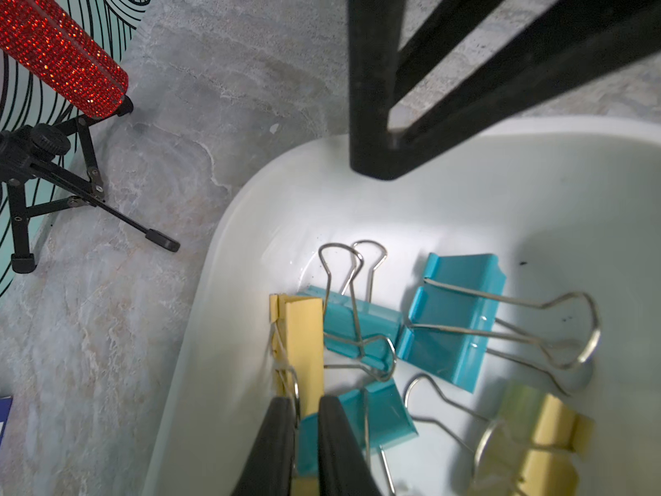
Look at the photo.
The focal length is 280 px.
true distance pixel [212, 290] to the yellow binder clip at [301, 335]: 44 millimeters
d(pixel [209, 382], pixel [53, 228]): 287 millimeters
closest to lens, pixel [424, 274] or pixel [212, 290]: pixel [212, 290]
